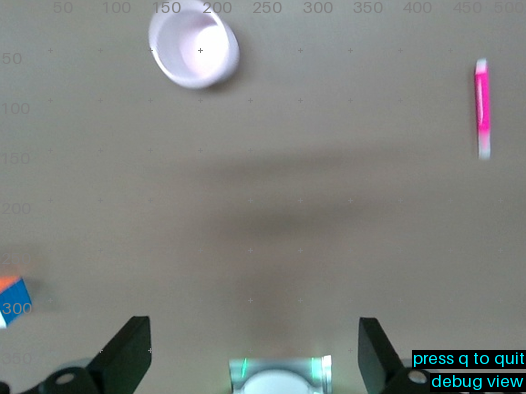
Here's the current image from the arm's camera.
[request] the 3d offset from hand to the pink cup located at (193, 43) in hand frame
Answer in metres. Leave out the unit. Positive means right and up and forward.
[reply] (-0.107, +0.239, +0.343)
